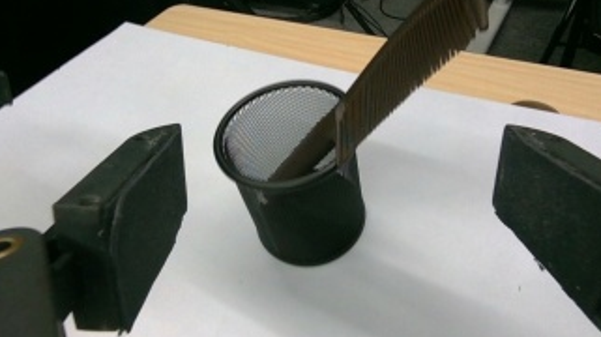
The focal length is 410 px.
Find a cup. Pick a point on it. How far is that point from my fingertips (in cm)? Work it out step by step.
Where the fingertips would meet: pixel (336, 144), depth ≈ 11.2 cm
Cup: pixel (306, 210), depth ≈ 24.0 cm
Forward = object depth − fingertip depth = 24.0 − 11.2 = 12.8 cm
Right of the fingertips ≈ -0.8 cm
Down from the fingertips ≈ 4.6 cm
Straight-line distance = √(forward² + right² + down²) = √(12.8² + (-0.8)² + 4.6²) = 13.6 cm
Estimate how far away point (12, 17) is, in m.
1.118
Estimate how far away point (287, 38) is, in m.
0.537
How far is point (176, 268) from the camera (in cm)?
29.9
